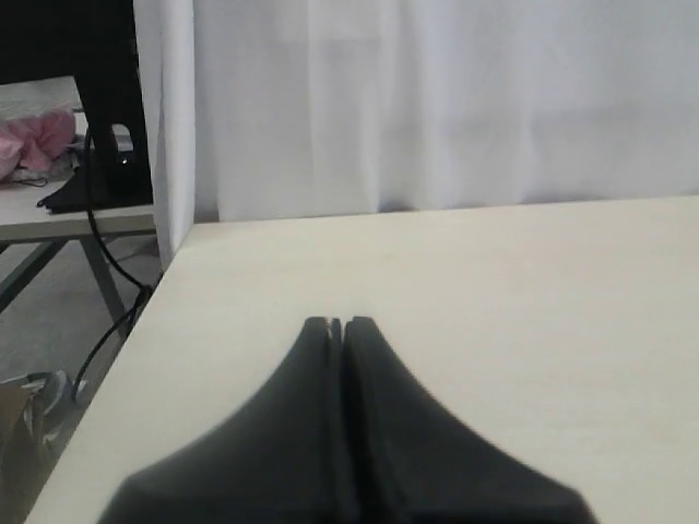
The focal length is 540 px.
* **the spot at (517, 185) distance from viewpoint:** 0.709 metres
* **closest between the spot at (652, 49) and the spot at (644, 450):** the spot at (644, 450)
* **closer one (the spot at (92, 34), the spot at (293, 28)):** the spot at (293, 28)
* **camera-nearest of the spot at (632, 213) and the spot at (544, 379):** the spot at (544, 379)
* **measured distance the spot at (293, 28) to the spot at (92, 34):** 0.301 metres
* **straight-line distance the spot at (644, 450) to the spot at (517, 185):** 0.416 metres
